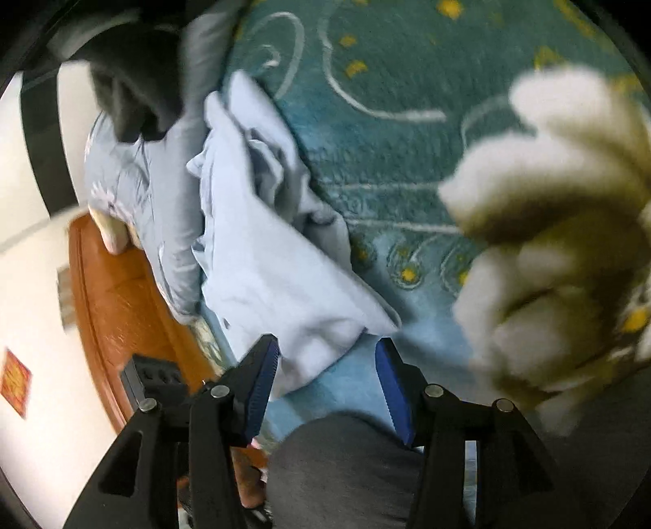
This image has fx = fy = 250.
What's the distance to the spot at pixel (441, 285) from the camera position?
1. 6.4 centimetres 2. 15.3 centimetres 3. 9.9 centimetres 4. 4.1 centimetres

3

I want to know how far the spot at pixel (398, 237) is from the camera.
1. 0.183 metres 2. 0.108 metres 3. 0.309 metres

2

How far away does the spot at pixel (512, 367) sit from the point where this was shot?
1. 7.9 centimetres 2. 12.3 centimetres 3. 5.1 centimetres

1

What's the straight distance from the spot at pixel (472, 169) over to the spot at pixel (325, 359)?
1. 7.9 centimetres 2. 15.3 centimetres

2

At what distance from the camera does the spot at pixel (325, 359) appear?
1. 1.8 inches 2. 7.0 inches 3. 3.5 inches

2

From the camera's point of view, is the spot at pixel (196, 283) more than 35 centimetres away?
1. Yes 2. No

1

